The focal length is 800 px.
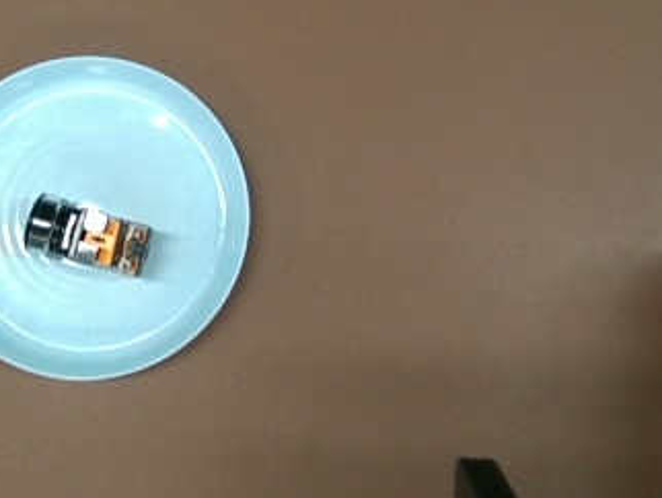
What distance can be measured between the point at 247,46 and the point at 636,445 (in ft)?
1.119

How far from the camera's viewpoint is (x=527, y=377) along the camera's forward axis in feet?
1.639

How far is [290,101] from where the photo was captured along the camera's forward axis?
19.18 inches

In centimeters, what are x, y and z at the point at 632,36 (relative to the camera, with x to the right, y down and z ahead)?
(19.5, -13.9, 52.4)

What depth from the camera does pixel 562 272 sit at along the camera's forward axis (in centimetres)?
50.7

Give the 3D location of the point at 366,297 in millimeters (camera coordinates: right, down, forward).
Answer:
(21, 29, 487)

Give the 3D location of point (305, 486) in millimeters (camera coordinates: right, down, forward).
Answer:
(-16, 138, 475)

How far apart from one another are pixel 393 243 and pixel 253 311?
94 mm

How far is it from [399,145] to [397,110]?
22 mm

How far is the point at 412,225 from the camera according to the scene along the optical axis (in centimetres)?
49.4

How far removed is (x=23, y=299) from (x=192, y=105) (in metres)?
0.149

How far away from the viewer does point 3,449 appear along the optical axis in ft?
1.473

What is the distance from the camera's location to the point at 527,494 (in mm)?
495

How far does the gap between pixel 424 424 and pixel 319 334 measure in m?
0.083

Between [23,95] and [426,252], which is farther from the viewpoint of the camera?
[426,252]

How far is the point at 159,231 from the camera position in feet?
1.530

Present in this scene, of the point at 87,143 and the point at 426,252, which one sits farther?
the point at 426,252

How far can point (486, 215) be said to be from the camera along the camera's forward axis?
502mm

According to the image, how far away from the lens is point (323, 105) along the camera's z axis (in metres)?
0.490

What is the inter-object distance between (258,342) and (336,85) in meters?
0.164

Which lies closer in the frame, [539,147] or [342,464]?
[342,464]
